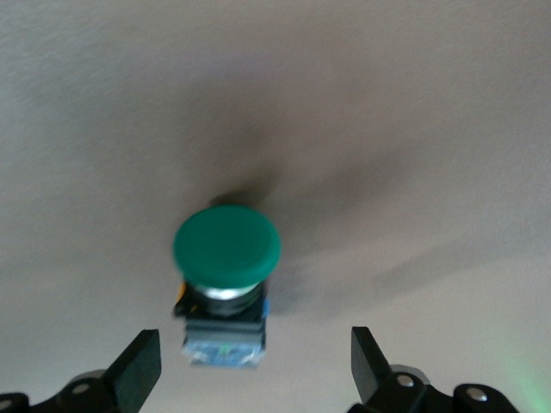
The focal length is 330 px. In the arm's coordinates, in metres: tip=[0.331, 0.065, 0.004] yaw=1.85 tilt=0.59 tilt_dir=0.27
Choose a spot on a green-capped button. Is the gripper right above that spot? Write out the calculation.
Green-capped button: at (226, 245)
Spot straight below the gripper: (257, 336)
Gap right in the image ≈ -0.006 m
Gap up in the image ≈ 0.070 m
Image right, in the arm's axes = (cos(yaw), sin(yaw)) = (cos(1.85), sin(1.85)) = (-0.276, 0.961)
Image up, in the arm's axes = (-sin(yaw), cos(yaw)) = (-0.961, -0.276)
Move = gap right × image right + gap up × image up = -0.006 × (-0.276, 0.961) + 0.070 × (-0.961, -0.276) = (-0.066, -0.025) m
Target = tip + move = (0.331, 0.065) + (-0.066, -0.025) = (0.265, 0.040) m
Length of the move = √((-0.066)² + (-0.025)²) = 0.071 m
Lined up (within 0.02 m)? 0.071 ≥ 0.02, so no
